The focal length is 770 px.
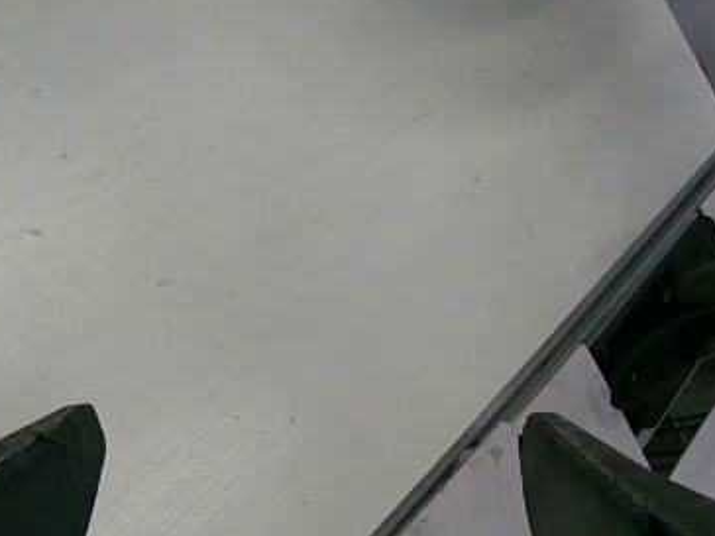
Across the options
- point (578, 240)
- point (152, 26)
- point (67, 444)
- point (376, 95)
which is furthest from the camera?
point (578, 240)

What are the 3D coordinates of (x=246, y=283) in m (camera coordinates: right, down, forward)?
(-0.052, 0.008, 0.363)

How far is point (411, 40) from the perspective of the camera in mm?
478

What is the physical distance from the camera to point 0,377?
288 millimetres

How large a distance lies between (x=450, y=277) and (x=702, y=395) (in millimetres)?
255

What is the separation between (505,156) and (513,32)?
3.87 inches

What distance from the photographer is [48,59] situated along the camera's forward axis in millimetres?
337

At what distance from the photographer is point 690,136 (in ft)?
2.123

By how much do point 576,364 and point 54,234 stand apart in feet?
1.042

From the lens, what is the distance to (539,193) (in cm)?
51.1

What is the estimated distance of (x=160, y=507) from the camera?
1.011 ft

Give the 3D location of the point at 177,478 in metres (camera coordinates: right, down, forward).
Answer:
(-0.076, 0.089, 0.316)

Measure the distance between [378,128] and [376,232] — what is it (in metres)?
0.063

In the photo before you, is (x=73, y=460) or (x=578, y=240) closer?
(x=73, y=460)

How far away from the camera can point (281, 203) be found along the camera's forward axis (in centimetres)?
38.8

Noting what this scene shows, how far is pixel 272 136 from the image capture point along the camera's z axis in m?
0.397

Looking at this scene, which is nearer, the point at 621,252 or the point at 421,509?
the point at 421,509

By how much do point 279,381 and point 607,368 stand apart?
0.800 ft

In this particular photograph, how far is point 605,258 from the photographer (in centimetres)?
53.4

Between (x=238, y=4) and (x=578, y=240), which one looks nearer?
(x=238, y=4)

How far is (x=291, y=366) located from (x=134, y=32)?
0.565 feet

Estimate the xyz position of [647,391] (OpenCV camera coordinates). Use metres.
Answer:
(0.193, 0.083, 0.514)

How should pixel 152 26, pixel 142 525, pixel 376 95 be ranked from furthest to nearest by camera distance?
pixel 376 95, pixel 152 26, pixel 142 525
